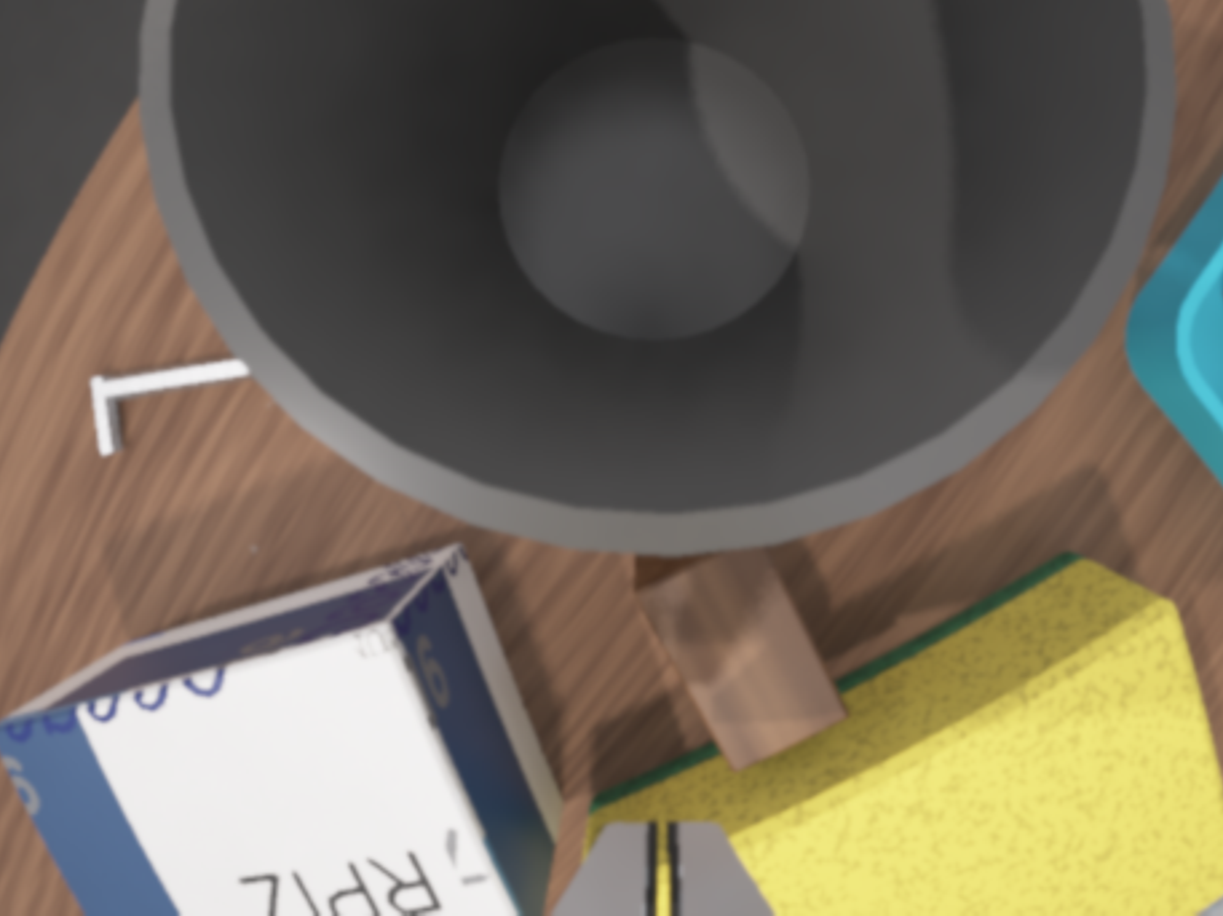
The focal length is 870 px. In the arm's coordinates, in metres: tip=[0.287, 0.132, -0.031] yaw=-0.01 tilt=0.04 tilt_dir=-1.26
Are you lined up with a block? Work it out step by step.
Block: pixel (739, 649)
Going straight down, the gripper lands at: (658, 678)
Offset right in the picture ≈ 0.012 m
Offset up in the picture ≈ 0.015 m
Picture right, in the arm's axes = (cos(yaw), sin(yaw)) = (cos(-0.01), sin(-0.01)) = (1.000, -0.010)
Picture up, in the arm's axes = (-sin(yaw), cos(yaw)) = (0.010, 1.000)
Move = offset right × picture right + offset up × picture up = 0.012 × (1.000, -0.010) + 0.015 × (0.010, 1.000) = (0.012, 0.015) m
Target = tip + move = (0.287, 0.132) + (0.012, 0.015) = (0.299, 0.147) m
Length of the move = √(0.012² + 0.015²) = 0.019 m
Lined up (within 0.02 m)? 0.019 < 0.02, so yes
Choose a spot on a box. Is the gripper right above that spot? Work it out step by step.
Box: pixel (298, 761)
Going straight down, the gripper lands at: (658, 678)
Offset right in the picture ≈ -0.050 m
Offset up in the picture ≈ 0.005 m (as if seen from straight overhead; perspective puts the point's pixel below the landing spot)
Picture right, in the arm's axes = (cos(yaw), sin(yaw)) = (cos(-0.01), sin(-0.01)) = (1.000, -0.010)
Picture up, in the arm's axes = (-sin(yaw), cos(yaw)) = (0.010, 1.000)
Move = offset right × picture right + offset up × picture up = -0.050 × (1.000, -0.010) + 0.005 × (0.010, 1.000) = (-0.050, 0.005) m
Target = tip + move = (0.287, 0.132) + (-0.050, 0.005) = (0.237, 0.137) m
Length of the move = √((-0.050)² + 0.005²) = 0.050 m
Lined up (within 0.02 m)? 0.050 ≥ 0.02, so no
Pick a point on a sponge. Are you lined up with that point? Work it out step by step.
Sponge: pixel (983, 772)
Going straight down, the gripper lands at: (658, 678)
Offset right in the picture ≈ 0.049 m
Offset up in the picture ≈ -0.004 m
Picture right, in the arm's axes = (cos(yaw), sin(yaw)) = (cos(-0.01), sin(-0.01)) = (1.000, -0.010)
Picture up, in the arm's axes = (-sin(yaw), cos(yaw)) = (0.010, 1.000)
Move = offset right × picture right + offset up × picture up = 0.049 × (1.000, -0.010) + (-0.004) × (0.010, 1.000) = (0.049, -0.004) m
Target = tip + move = (0.287, 0.132) + (0.049, -0.004) = (0.336, 0.128) m
Length of the move = √(0.049² + (-0.004)²) = 0.049 m
Lined up (within 0.02 m)? 0.049 ≥ 0.02, so no
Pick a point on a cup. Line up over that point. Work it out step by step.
Cup: pixel (665, 196)
Going straight down, the gripper lands at: (658, 678)
Offset right in the picture ≈ 0.002 m
Offset up in the picture ≈ 0.086 m
Picture right, in the arm's axes = (cos(yaw), sin(yaw)) = (cos(-0.01), sin(-0.01)) = (1.000, -0.010)
Picture up, in the arm's axes = (-sin(yaw), cos(yaw)) = (0.010, 1.000)
Move = offset right × picture right + offset up × picture up = 0.002 × (1.000, -0.010) + 0.086 × (0.010, 1.000) = (0.003, 0.086) m
Target = tip + move = (0.287, 0.132) + (0.003, 0.086) = (0.290, 0.218) m
Length of the move = √(0.003² + 0.086²) = 0.086 m
Lined up before the move (within 0.02 m)? 0.086 ≥ 0.02, so no
